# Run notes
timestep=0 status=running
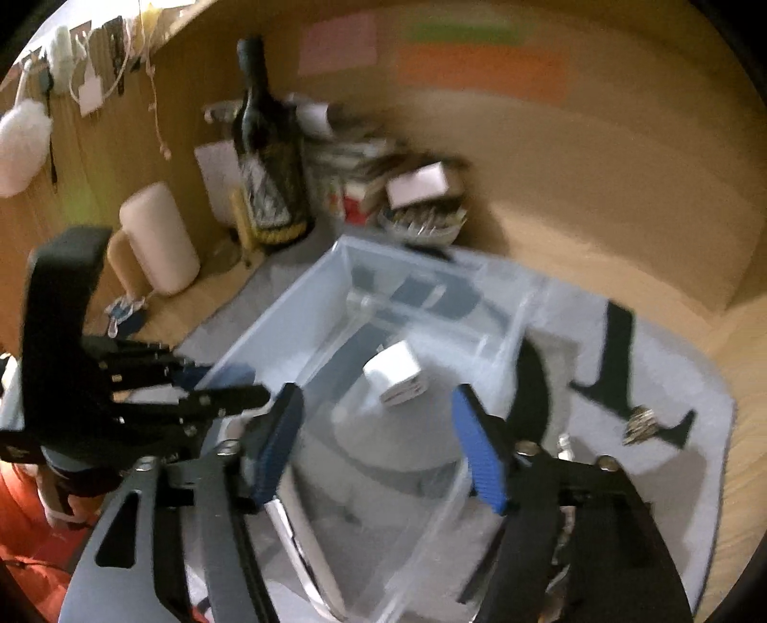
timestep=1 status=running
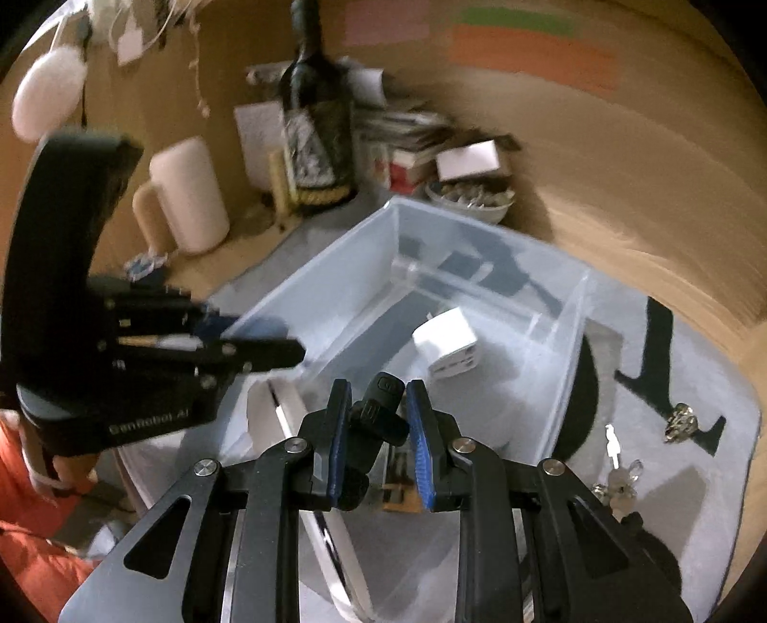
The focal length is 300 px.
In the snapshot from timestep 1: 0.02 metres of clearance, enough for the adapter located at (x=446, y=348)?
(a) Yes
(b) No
(b) No
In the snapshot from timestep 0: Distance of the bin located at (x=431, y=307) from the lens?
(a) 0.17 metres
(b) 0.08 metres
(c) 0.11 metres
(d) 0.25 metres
(d) 0.25 metres
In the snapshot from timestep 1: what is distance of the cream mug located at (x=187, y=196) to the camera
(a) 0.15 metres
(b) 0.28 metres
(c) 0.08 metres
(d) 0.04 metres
(b) 0.28 metres
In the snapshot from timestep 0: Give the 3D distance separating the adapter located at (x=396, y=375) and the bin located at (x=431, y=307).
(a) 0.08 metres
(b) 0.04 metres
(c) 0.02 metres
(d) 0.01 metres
(a) 0.08 metres
